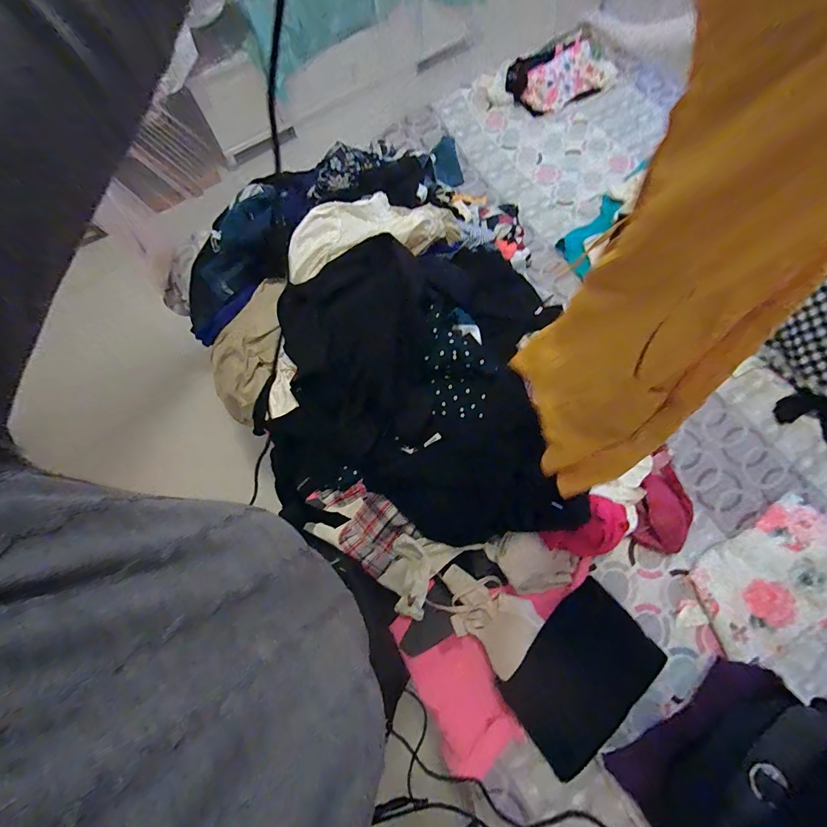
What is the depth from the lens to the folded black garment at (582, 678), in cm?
76.6
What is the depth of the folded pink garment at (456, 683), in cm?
77.2
